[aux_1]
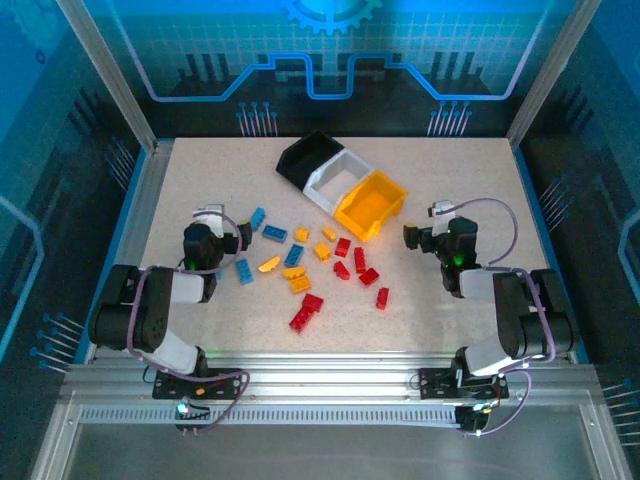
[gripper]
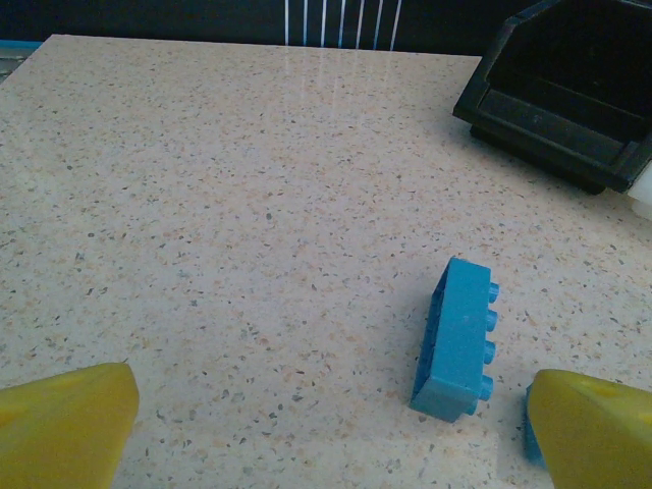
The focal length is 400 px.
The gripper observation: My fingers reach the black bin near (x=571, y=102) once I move 20.6 cm to the right, 2.7 cm up and 29.6 cm forward.
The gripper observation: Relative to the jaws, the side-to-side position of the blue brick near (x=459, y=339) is 5.0 cm to the right.
